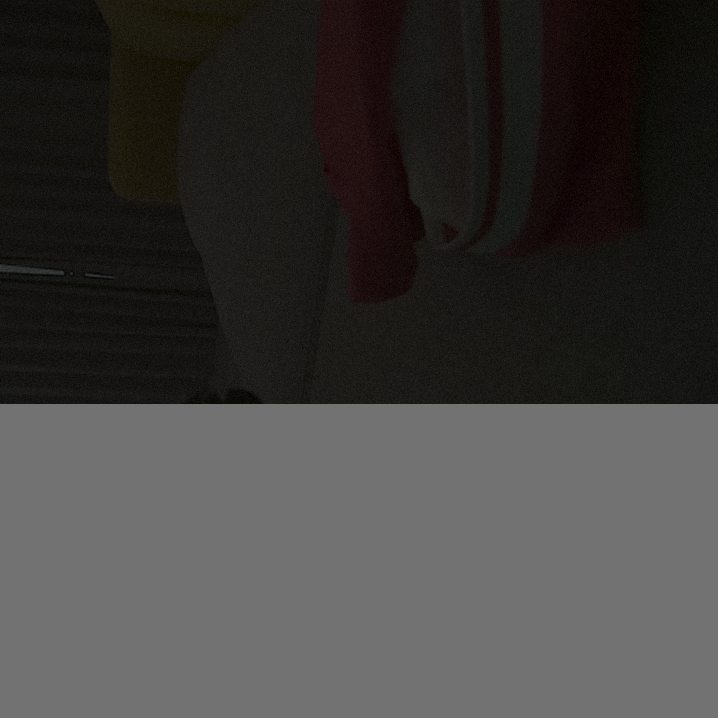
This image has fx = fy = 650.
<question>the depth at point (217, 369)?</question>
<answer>Estimated at 3.62 meters.</answer>
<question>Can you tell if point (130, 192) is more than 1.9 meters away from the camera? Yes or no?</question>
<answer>yes</answer>
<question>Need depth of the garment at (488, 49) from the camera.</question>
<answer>Maybe 0.16 meters.</answer>
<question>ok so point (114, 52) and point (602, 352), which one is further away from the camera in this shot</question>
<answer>Point (114, 52) is deeper.</answer>
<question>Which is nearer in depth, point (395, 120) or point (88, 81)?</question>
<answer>Pretty sure it's point (395, 120).</answer>
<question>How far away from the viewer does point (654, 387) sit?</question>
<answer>0.16 meters or so.</answer>
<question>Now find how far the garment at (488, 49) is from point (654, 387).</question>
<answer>I'd say 0.08 meters.</answer>
